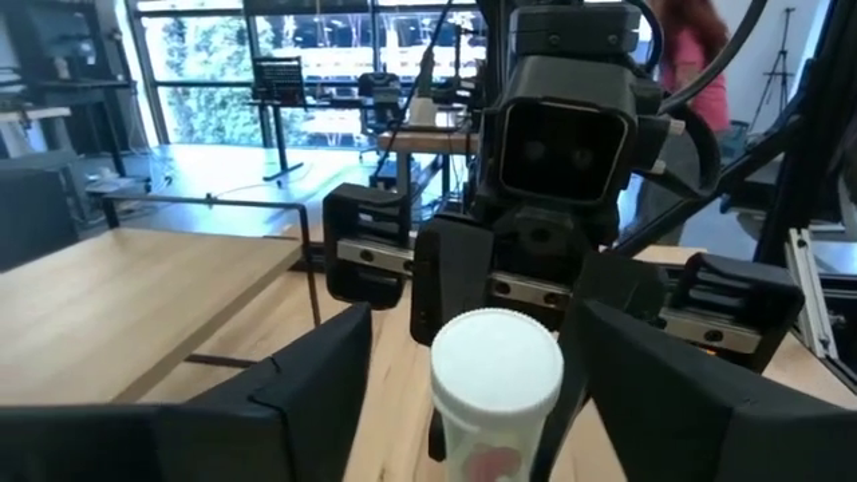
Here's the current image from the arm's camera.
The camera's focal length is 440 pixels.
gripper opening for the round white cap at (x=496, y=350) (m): 0.026
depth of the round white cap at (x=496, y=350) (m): 0.087
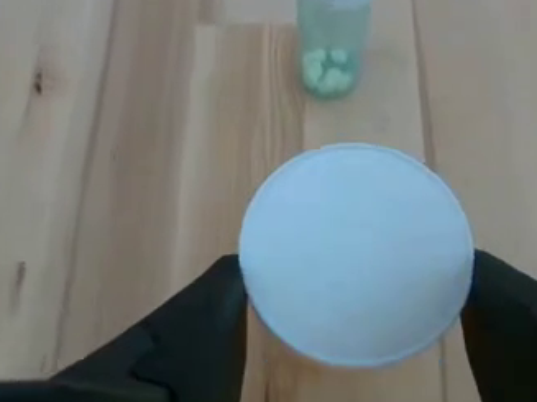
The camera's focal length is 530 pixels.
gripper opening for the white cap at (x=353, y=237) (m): 0.043
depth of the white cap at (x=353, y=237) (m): 0.100
